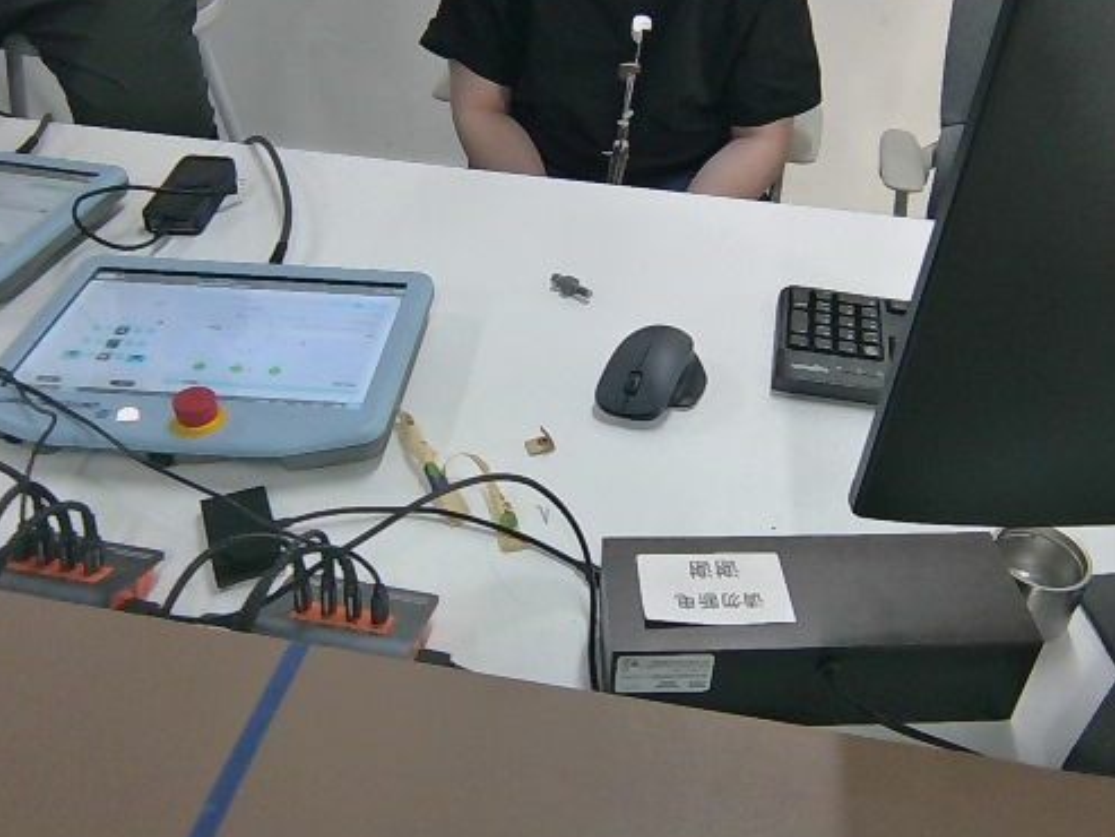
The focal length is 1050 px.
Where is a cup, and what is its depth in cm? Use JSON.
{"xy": [1050, 568], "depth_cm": 57.9}
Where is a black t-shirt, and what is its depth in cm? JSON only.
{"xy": [537, 10], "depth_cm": 134.6}
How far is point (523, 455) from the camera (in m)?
0.734
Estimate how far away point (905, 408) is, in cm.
47.5
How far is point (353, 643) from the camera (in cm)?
51.4
